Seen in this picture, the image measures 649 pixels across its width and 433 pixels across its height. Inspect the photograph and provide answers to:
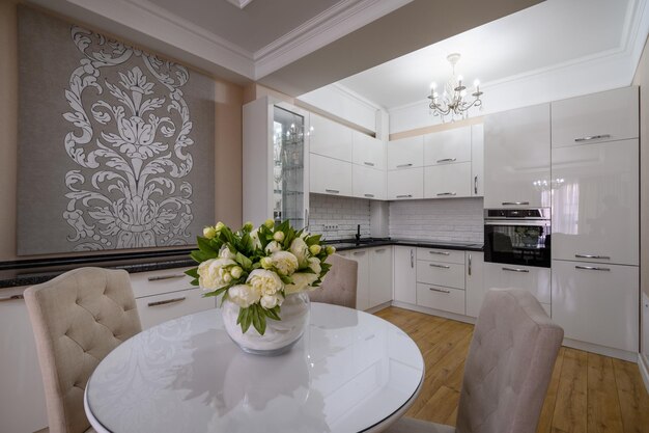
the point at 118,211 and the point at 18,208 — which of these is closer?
the point at 18,208

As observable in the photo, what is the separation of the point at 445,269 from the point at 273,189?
2.30 meters

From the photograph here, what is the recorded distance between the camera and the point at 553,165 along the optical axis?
9.93 ft

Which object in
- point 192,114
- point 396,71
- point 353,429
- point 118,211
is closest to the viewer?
point 353,429

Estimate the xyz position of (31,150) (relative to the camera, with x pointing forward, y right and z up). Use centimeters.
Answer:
(189, -178, 40)

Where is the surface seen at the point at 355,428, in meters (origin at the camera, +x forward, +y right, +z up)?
(0.67, 0.07, -0.46)

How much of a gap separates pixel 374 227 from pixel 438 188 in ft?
3.77

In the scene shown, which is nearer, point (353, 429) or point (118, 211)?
point (353, 429)

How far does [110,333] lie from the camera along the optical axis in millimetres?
1282

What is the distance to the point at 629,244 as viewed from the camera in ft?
8.71

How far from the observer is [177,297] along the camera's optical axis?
81.9 inches

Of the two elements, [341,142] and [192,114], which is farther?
[341,142]

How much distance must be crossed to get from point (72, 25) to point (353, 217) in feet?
11.2

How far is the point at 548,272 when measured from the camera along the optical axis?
9.98 ft

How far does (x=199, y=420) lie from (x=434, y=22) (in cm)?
245

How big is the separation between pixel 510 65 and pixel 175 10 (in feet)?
10.9

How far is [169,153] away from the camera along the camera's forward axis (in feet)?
8.25

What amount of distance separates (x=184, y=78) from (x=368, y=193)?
252 centimetres

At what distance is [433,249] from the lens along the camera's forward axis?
3816 millimetres

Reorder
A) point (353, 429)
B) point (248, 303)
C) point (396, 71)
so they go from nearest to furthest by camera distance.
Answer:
point (353, 429)
point (248, 303)
point (396, 71)

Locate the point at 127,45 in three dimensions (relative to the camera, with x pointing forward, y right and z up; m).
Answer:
(2.31, -1.47, 1.27)

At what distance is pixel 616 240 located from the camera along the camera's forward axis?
2.71 meters

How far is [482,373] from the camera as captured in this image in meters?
1.01
